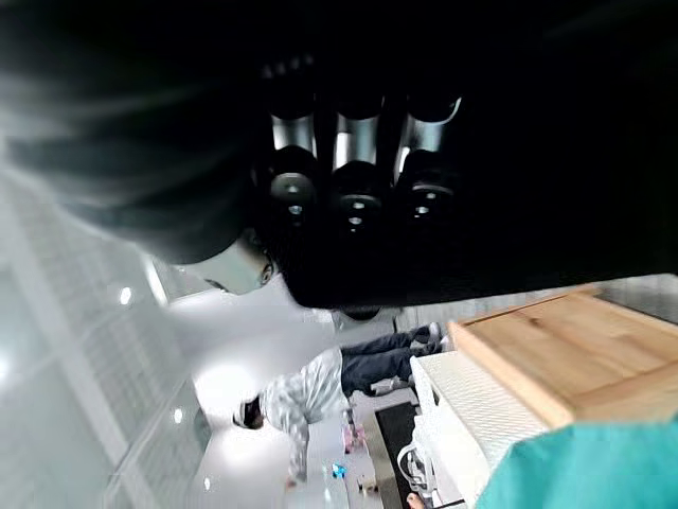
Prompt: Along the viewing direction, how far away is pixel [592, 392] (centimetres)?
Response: about 59.0 centimetres

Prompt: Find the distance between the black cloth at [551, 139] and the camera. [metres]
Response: about 0.081 metres

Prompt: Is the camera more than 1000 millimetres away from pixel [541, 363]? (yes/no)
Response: no

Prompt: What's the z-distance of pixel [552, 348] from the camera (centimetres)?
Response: about 73.1 centimetres

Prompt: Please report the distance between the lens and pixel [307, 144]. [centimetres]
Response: about 7.3 centimetres

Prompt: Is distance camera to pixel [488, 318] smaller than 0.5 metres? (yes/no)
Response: no

